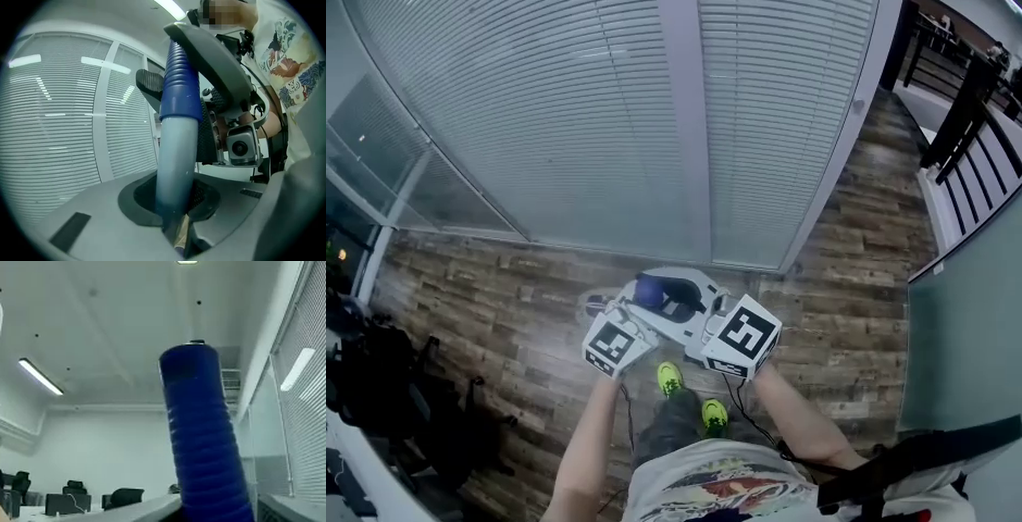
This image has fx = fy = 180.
The distance between the lens and pixel 143,386 is 4.95 m.
The distance between the lens and pixel 229,358 is 3.83 m.
The distance between the lens and pixel 304,430 is 0.94 m.
The distance between the lens and pixel 292,337 is 1.17 m.
The distance between the lens and pixel 299,493 is 0.93 m.
The distance between the lens and pixel 134,390 is 5.01 m.
